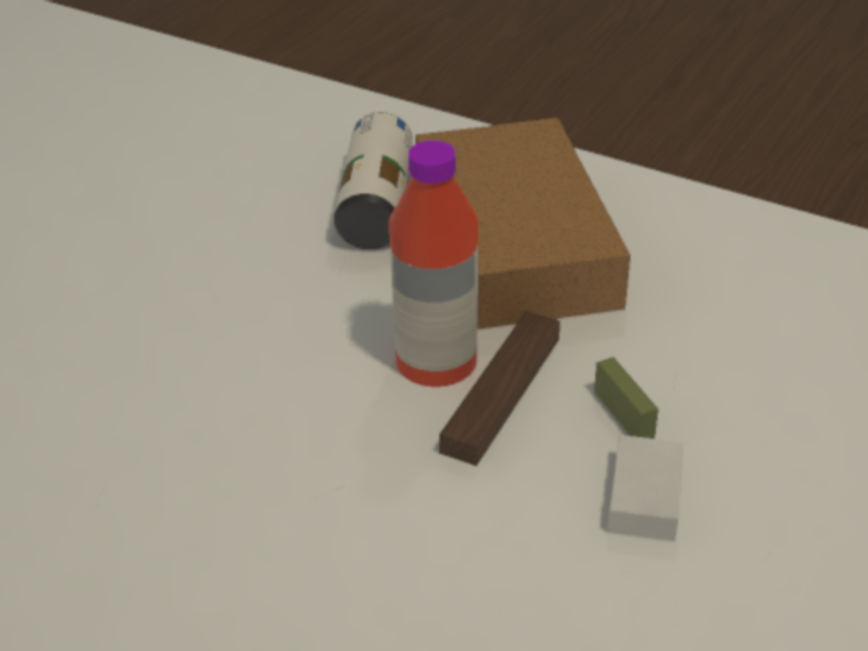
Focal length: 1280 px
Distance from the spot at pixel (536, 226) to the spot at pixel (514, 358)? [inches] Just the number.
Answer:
4.7
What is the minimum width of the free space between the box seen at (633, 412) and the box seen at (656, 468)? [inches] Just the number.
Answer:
0.5
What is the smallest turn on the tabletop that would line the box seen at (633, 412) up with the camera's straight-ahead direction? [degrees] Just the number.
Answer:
23
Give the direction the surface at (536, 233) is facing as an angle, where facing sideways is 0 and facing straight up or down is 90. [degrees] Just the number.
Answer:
90
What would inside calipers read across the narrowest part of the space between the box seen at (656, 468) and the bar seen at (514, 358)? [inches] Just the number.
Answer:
3.1
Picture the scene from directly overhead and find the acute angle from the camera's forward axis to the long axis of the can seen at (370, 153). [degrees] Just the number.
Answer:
5
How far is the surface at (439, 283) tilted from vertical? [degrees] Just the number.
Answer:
0
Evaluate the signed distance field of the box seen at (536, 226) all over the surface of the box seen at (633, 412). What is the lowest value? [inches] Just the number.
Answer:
3.2
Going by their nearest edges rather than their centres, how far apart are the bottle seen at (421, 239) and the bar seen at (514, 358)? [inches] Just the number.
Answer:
0.6
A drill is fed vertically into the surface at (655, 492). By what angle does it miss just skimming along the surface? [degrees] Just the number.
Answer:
90
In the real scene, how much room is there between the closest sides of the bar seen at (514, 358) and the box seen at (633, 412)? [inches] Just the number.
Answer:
1.7
